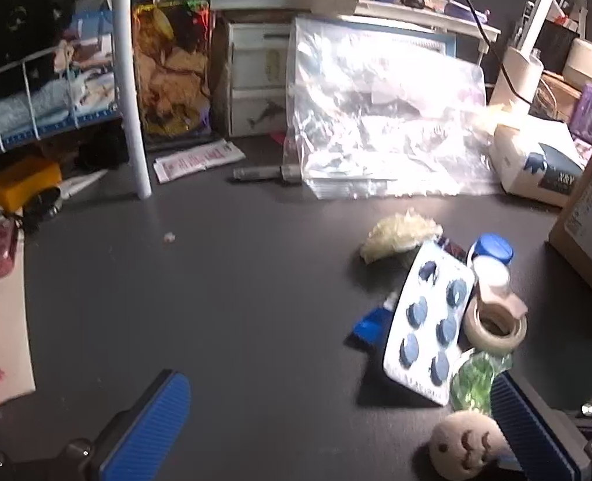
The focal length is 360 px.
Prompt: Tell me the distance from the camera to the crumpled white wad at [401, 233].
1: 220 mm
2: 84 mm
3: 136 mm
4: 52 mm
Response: 1

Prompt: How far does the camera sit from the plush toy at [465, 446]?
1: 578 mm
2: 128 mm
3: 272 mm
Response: 2

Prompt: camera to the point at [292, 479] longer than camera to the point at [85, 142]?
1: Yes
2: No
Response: 2

